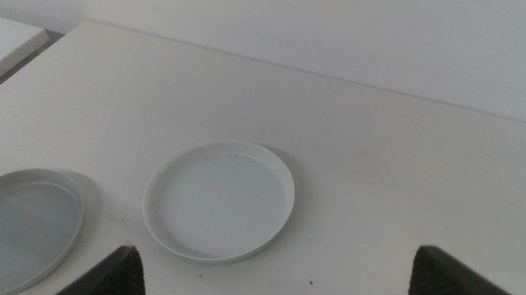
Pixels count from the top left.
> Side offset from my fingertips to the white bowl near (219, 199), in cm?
Estimate: 5.1 cm left.
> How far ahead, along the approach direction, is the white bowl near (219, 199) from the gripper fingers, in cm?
Looks like 40.6 cm.
